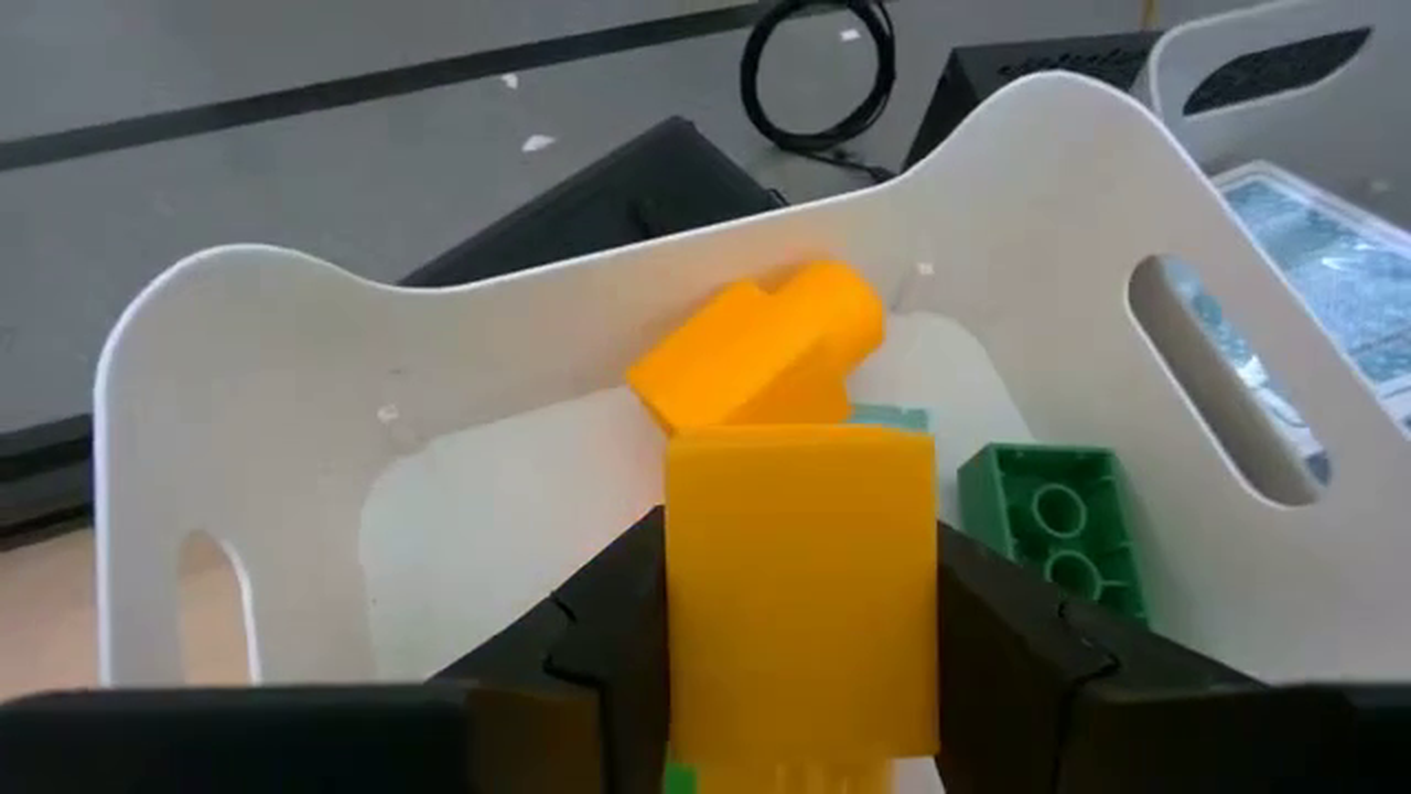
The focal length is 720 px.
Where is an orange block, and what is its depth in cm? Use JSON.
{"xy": [759, 351], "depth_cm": 16.4}
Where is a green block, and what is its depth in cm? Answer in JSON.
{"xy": [1054, 519], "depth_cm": 16.9}
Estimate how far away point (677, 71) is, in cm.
143.0
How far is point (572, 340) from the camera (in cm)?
17.2
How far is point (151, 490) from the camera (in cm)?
10.7
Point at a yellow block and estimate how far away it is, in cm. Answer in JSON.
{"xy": [799, 561], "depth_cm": 8.4}
